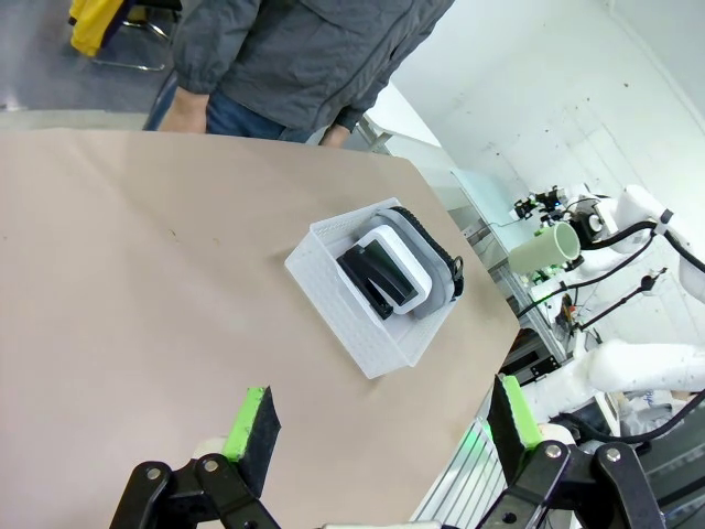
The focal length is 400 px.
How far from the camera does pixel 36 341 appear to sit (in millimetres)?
251

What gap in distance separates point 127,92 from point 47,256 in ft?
5.854

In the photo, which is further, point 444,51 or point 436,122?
point 436,122

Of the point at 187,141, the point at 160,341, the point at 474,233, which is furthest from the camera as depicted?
the point at 474,233

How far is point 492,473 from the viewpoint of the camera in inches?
23.62

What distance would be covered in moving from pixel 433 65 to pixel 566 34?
1.372m

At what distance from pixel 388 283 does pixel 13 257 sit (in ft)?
1.606

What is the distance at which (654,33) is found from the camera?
7.255 feet

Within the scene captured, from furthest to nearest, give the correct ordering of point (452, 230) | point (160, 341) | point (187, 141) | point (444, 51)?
1. point (444, 51)
2. point (452, 230)
3. point (187, 141)
4. point (160, 341)

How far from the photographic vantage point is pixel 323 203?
0.672 metres

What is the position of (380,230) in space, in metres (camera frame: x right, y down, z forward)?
(0.043, -0.060, 0.600)

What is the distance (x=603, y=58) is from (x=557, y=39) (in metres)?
0.456

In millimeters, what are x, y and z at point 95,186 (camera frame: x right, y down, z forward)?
(-281, -92, 368)

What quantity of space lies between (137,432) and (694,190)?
3846mm

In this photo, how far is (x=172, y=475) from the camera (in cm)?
8.9

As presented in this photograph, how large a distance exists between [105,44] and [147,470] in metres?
2.017

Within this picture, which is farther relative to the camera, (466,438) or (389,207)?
(389,207)

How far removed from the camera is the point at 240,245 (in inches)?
19.09

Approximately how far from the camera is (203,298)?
0.402m

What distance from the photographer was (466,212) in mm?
2229

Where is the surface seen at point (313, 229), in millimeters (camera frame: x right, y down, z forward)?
(-47, -49, 481)

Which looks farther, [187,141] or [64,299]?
[187,141]

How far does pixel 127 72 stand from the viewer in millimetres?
1680
